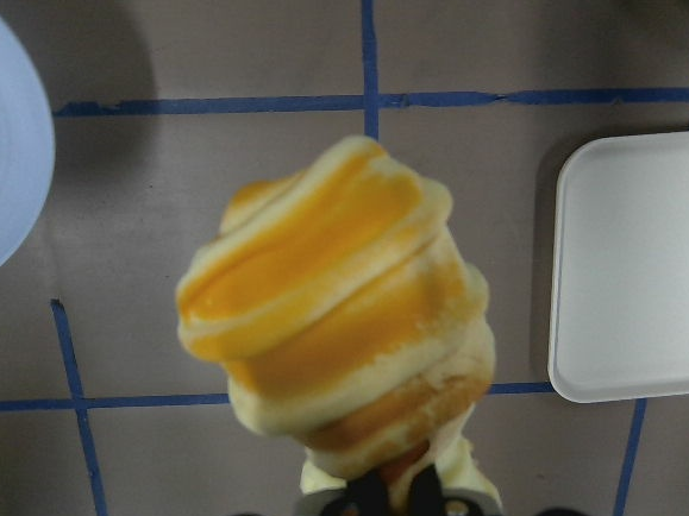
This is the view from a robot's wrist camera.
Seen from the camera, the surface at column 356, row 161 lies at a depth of 11.5 cm.
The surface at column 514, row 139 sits 40.4 cm from the camera.
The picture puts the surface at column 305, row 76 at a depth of 38.4 cm.
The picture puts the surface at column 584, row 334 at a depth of 45.6 cm.
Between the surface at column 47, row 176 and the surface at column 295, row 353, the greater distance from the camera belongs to the surface at column 47, row 176.
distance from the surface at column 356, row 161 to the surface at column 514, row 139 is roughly 32.0 cm
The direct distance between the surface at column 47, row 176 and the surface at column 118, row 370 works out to 16.9 cm.
